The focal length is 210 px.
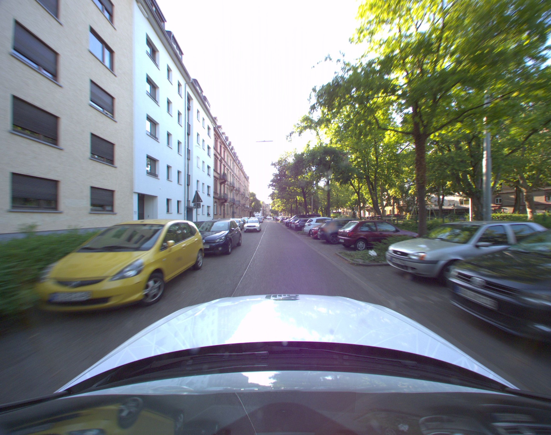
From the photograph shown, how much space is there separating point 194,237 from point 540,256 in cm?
676

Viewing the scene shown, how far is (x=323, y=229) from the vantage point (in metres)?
12.1

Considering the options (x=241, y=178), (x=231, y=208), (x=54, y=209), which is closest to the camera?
(x=54, y=209)

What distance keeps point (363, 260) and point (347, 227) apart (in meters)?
3.32

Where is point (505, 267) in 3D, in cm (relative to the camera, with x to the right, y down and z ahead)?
(294, 66, 269)

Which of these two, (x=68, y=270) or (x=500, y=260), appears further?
(x=68, y=270)

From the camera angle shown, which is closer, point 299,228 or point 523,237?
point 523,237

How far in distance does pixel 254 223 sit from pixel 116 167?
12.8 m

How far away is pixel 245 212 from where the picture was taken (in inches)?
3008

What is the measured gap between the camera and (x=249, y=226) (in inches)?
870

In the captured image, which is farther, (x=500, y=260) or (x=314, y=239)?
(x=314, y=239)

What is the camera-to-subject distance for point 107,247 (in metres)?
4.54

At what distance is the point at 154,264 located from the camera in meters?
3.79

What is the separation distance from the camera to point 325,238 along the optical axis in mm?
11889

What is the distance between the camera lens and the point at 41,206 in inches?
328

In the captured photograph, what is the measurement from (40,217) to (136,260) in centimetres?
843

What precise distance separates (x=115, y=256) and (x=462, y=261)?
5767 mm

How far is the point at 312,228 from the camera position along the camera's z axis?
49.5 ft

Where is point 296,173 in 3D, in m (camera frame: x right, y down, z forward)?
(1.85, -4.63, 22.35)

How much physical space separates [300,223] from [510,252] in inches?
743

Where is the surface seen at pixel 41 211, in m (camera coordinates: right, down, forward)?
(-9.55, -0.20, 8.29)

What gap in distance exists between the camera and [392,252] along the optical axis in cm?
547

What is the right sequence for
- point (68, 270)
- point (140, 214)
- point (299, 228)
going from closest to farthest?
point (68, 270), point (140, 214), point (299, 228)
